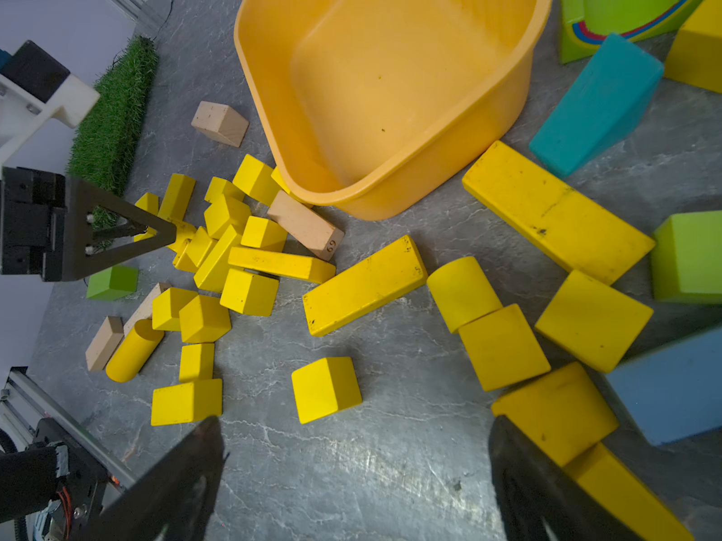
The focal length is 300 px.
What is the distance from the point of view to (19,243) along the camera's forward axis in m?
0.17

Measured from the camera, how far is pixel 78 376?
403 mm

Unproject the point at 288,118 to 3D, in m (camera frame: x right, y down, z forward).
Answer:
(-0.058, -0.113, 0.237)

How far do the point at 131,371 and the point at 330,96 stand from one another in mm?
332

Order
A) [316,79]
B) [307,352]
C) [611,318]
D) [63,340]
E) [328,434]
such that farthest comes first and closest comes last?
1. [63,340]
2. [316,79]
3. [307,352]
4. [328,434]
5. [611,318]

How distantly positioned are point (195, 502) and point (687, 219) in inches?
7.72

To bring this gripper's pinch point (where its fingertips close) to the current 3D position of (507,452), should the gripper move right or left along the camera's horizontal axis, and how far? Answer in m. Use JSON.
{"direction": "right", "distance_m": 0.044}

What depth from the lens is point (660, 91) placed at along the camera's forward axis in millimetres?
160

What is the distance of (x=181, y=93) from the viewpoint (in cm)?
42.6

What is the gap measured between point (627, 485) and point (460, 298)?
8.8 cm

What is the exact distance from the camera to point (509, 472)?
0.09 metres

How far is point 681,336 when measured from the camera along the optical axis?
139 millimetres

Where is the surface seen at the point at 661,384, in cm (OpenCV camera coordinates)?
(12.1, 4.3, 12.7)

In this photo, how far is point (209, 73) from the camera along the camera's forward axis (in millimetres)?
398

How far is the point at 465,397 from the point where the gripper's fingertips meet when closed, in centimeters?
10.0

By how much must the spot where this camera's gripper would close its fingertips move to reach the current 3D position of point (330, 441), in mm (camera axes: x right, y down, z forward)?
(-19, 59, 111)

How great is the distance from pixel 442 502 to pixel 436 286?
10.9 centimetres

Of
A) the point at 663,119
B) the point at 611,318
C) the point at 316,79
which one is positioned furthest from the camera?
the point at 316,79

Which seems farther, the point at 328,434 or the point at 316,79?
the point at 316,79

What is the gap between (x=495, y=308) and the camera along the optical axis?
0.500 feet

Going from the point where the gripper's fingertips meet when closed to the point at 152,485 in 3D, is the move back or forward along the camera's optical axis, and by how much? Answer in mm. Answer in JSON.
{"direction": "back", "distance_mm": 26}

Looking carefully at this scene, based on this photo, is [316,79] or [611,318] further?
[316,79]

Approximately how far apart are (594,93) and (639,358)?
116mm

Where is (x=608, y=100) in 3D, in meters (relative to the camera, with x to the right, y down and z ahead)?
(0.117, -0.075, 0.145)

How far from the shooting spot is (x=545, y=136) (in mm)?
173

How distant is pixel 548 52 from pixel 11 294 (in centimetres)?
80.9

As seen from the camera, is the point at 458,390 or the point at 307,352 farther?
the point at 307,352
